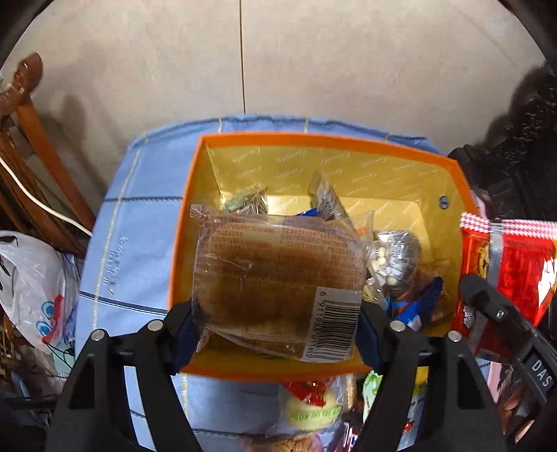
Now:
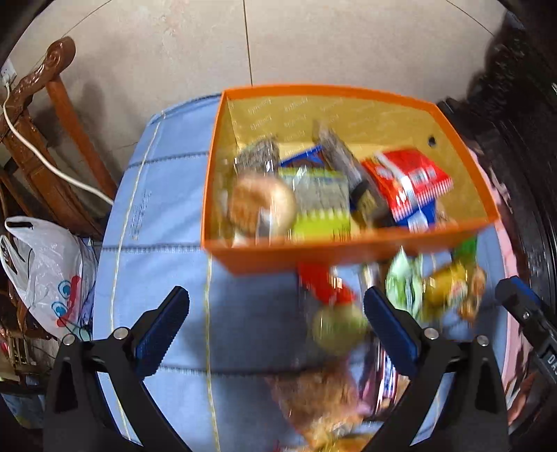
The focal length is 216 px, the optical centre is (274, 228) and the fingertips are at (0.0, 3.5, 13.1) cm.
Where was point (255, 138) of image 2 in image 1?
[241, 189]
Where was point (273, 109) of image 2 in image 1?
[263, 159]
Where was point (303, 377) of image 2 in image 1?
[275, 443]
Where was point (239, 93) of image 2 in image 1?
[222, 140]
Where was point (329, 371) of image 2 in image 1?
[299, 440]
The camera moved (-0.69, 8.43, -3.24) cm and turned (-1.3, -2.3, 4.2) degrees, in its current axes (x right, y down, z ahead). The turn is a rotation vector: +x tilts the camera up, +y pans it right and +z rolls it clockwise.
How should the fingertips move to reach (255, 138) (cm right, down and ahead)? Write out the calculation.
Match in image 1: (241, 189)
Lens distortion: too large to triangulate
Depth by eye ~ 32.0 cm
Right of the camera ~ -3.1 cm
Down from the camera ~ -14.3 cm
Offset = (right, down, depth) - fingertips = (-3.1, -14.3, 32.0) - (0.0, 3.5, 13.1) = (-3.1, -17.8, 18.9) cm
If I closed now, would that point be between the fingertips? no
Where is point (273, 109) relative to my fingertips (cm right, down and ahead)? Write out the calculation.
Match in image 1: (263, 159)
Lens distortion: too large to triangulate
Depth by eye ~ 27.0 cm
Right of the camera ~ -0.2 cm
Down from the camera ~ -16.8 cm
Offset = (right, down, depth) - fingertips = (-0.2, -16.8, 27.0) - (0.0, 3.5, 13.1) = (-0.2, -20.3, 13.9) cm
If I closed now, would that point be between the fingertips? no
